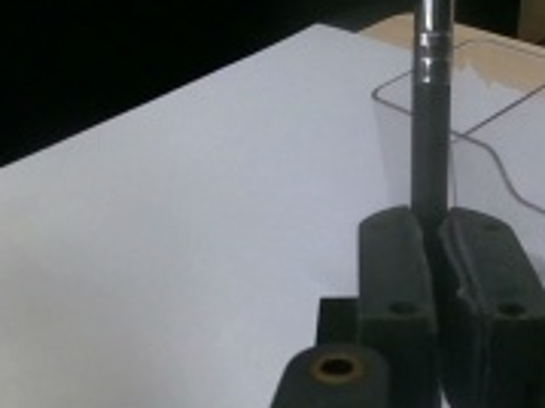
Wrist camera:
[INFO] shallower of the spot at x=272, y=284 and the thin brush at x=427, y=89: The thin brush at x=427, y=89
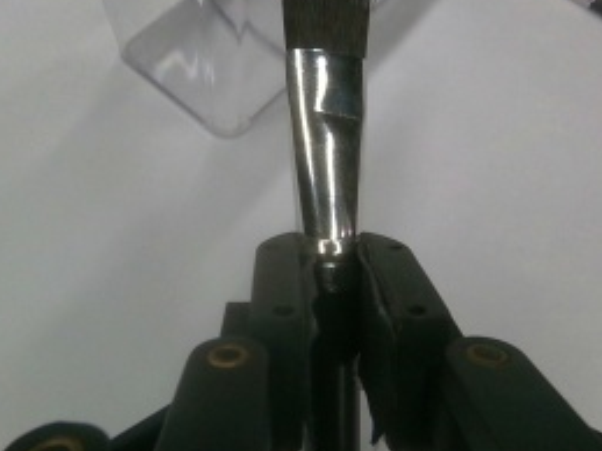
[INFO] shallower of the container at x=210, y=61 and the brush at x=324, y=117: The brush
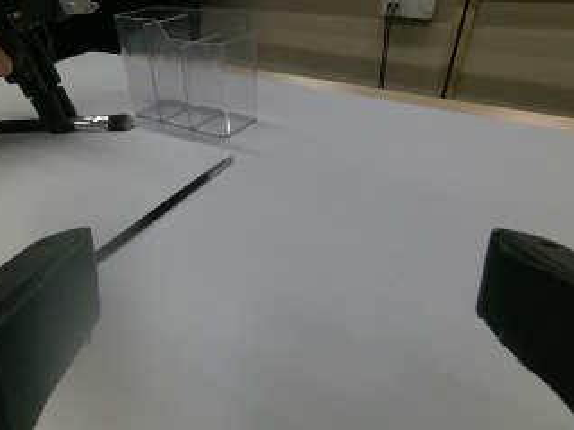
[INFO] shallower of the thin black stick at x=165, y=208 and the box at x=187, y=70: The thin black stick
